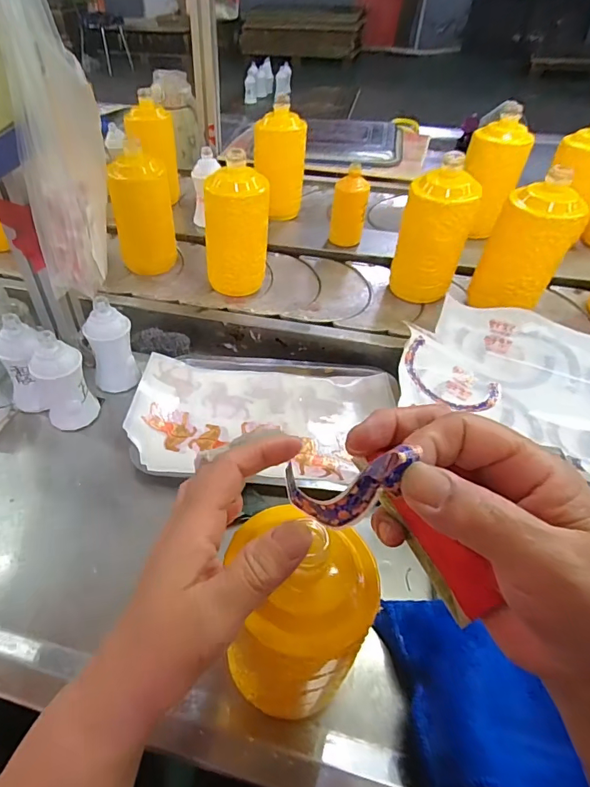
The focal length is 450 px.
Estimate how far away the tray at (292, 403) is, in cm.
54.4
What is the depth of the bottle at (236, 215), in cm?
64.0
